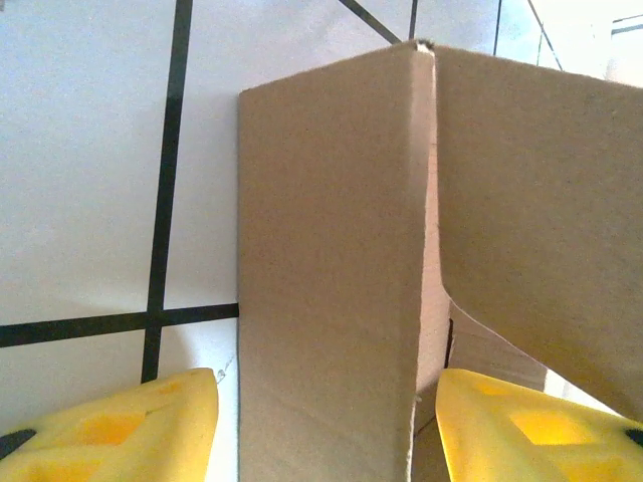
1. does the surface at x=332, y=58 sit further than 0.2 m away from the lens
No.
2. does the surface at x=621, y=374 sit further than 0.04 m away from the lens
Yes.
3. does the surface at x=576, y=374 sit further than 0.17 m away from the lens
No.
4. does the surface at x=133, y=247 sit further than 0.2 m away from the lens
No.
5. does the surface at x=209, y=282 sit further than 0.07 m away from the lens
Yes.
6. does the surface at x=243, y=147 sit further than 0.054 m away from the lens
Yes.
